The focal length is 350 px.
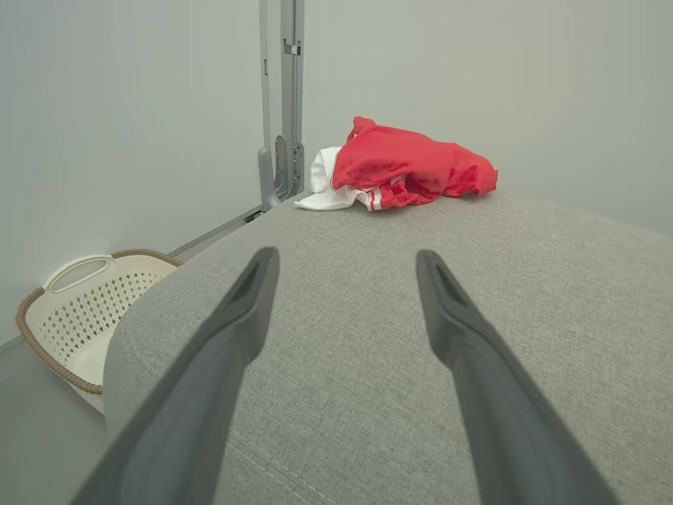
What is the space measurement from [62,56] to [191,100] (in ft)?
0.76

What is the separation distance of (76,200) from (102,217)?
54mm

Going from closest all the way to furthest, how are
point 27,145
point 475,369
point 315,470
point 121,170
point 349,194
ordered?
point 475,369, point 315,470, point 349,194, point 27,145, point 121,170

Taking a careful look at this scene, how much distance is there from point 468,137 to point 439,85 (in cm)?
13.5

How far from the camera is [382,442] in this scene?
209 mm

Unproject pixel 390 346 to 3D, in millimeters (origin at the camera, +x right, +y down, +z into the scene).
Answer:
(39, 69, 254)

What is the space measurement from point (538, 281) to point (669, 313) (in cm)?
10.8

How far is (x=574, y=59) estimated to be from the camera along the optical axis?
0.62 meters

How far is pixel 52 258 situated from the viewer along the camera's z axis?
22.10 inches

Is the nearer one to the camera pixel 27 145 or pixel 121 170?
pixel 27 145

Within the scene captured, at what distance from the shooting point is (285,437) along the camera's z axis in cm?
20.9

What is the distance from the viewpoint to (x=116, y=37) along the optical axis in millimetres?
524

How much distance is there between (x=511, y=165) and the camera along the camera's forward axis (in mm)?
766

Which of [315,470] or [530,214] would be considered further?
[530,214]

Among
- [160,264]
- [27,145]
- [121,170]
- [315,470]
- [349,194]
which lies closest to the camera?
[315,470]

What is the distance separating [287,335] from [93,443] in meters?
0.47

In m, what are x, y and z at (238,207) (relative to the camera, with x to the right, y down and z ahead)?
(-0.258, -0.118, 0.894)

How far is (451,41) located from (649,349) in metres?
0.70

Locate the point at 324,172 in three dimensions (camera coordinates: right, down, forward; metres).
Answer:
(-0.015, -0.105, 0.441)

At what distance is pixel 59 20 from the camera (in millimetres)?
455

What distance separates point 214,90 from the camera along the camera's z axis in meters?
0.71

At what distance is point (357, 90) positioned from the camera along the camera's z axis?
2.816 ft

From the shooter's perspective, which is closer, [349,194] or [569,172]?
[349,194]
